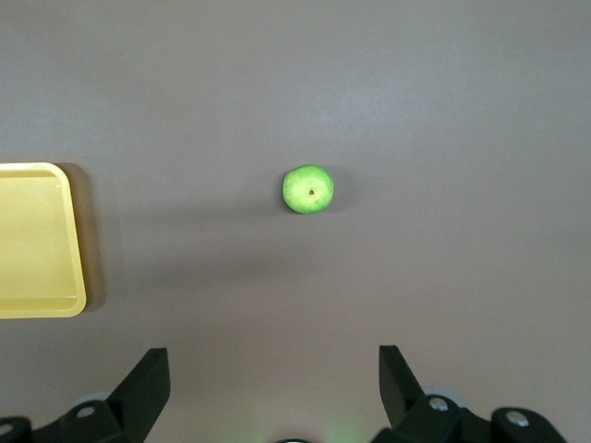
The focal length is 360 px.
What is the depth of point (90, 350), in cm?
65.6
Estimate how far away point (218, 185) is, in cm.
58.9
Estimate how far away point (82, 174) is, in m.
0.589
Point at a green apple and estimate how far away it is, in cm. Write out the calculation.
Pixel: (308, 185)
Edges: (283, 189), (332, 189)
Size in the image = 332 - 283 = 49 px
Real size ≈ 7.4 cm
Distance from the camera = focal length × real size / size in the image = 360 × 7.4 / 49 = 54.4 cm
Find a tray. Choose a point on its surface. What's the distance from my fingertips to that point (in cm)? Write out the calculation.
Where the fingertips would meet: pixel (274, 353), depth ≈ 16.4 cm
Tray: pixel (42, 281), depth ≈ 62.8 cm
Forward = object depth - fingertip depth = 62.8 - 16.4 = 46.4 cm
Right of the fingertips ≈ -44.3 cm
Down from the fingertips ≈ 4.5 cm
Straight-line distance = √(forward² + right² + down²) = √(46.4² + (-44.3)² + 4.5²) = 64.3 cm
